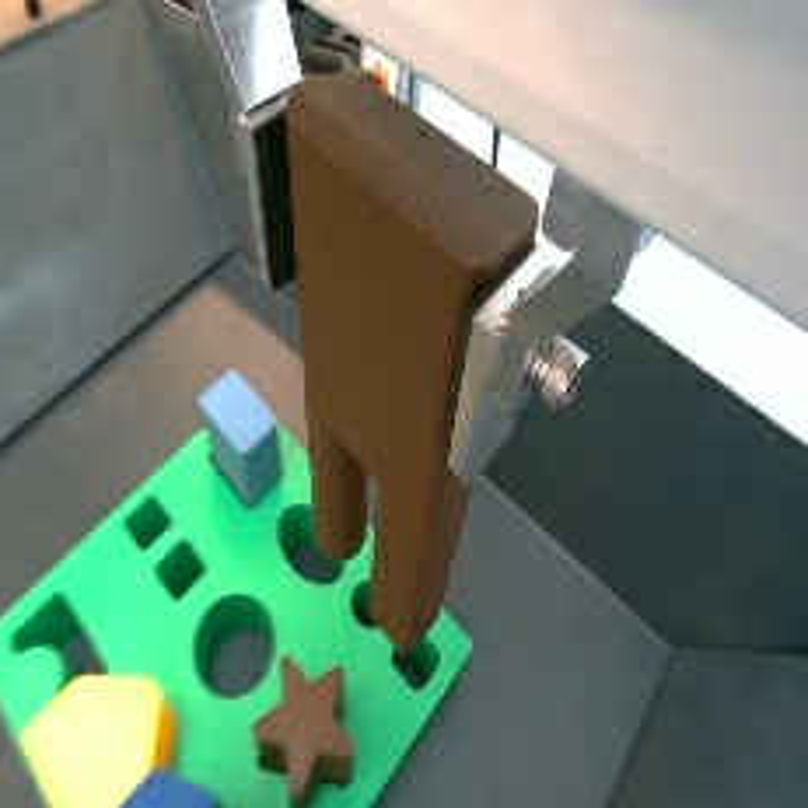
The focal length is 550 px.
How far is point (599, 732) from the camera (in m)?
0.383
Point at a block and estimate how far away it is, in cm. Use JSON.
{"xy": [96, 743], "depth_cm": 27.4}
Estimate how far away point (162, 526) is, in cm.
41.6
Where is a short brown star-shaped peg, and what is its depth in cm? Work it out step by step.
Position in the image: (306, 739)
Edges: (261, 742), (344, 730)
Span in pixels = √((344 − 261)² + (742 − 730)²) = 84 px
Real span ≈ 4.3 cm
Distance from the camera = focal length × real span ÷ span in pixels = 550 × 4.3 ÷ 84 = 28.2 cm
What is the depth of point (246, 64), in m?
0.131
